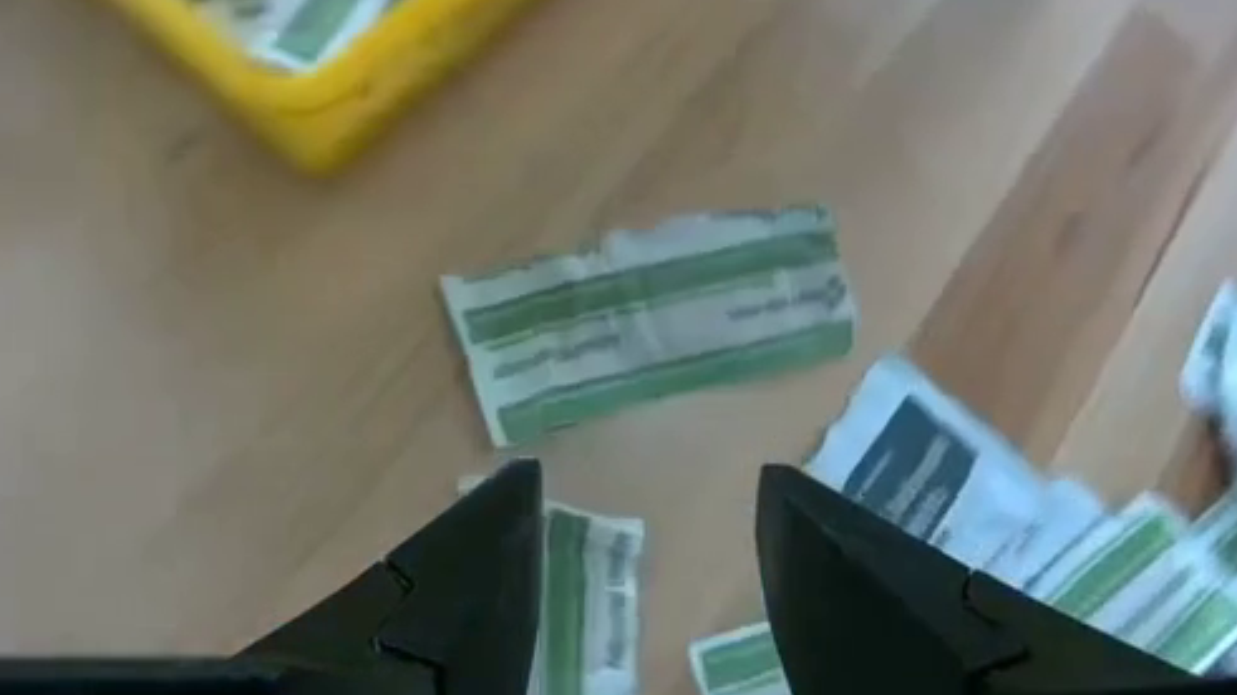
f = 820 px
**Is the green-and-white strip packet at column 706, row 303 skinnier than 4.9 centimeters?**
yes

**To get the yellow bin at column 318, row 112 over to the green-and-white strip packet, would it have to move closer to the camera or farther from the camera?**
farther

**In which direction, left or right, would the yellow bin at column 318, row 112 need to slide to be horizontally centred in this wrist-camera image?**
right

**With the camera as the reference point, is the green-striped strip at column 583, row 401 farther or closer than the yellow bin at column 318, row 112?**
farther

